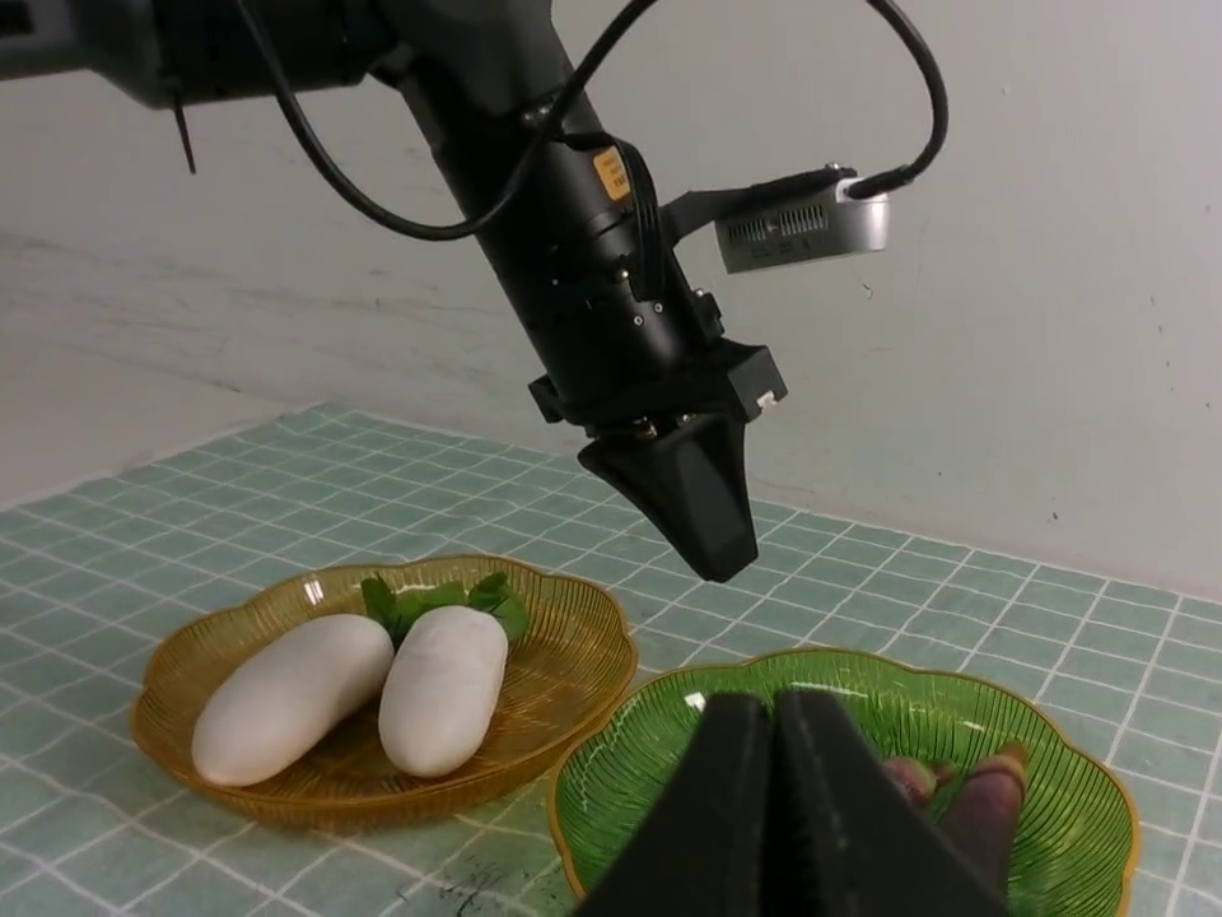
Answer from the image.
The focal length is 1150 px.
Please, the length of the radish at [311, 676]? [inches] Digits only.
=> 4.6
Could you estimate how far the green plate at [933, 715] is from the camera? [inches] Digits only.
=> 22.8
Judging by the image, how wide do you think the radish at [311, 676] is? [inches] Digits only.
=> 2.1
